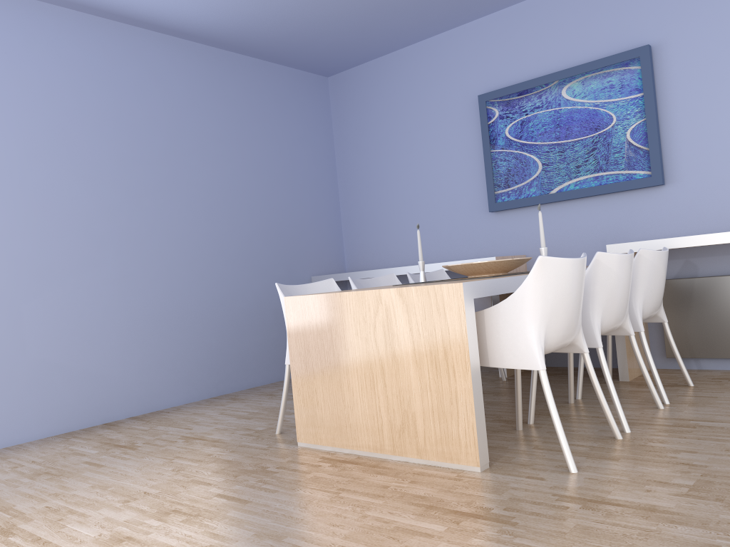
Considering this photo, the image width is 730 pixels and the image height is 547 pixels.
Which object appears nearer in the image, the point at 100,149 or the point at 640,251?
the point at 640,251

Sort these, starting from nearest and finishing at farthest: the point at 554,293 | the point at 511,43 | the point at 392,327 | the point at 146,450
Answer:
the point at 554,293 → the point at 392,327 → the point at 146,450 → the point at 511,43

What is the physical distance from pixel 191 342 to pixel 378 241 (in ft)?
6.26

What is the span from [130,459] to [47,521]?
2.63ft

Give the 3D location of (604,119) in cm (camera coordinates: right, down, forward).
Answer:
(161, -104, 424)

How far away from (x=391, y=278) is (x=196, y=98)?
212 cm

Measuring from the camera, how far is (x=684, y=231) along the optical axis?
402 cm

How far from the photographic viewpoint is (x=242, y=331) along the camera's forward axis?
16.3 feet

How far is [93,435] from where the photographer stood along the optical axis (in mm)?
3721

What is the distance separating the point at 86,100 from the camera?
414 cm

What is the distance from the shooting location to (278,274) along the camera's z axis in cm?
528

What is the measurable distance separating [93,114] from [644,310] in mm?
3589

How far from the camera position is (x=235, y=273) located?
4948 millimetres

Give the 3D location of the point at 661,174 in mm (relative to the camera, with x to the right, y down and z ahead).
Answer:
(1887, -633, 4027)

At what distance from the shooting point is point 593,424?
9.55 ft

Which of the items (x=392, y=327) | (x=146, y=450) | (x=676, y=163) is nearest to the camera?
(x=392, y=327)

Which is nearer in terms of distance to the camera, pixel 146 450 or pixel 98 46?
pixel 146 450

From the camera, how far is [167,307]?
448cm

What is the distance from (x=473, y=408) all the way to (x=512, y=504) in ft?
1.41

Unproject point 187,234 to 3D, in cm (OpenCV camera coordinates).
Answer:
(-130, -29, 465)

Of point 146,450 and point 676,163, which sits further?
point 676,163

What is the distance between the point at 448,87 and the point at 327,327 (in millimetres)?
2961

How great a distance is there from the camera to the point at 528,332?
7.85 feet
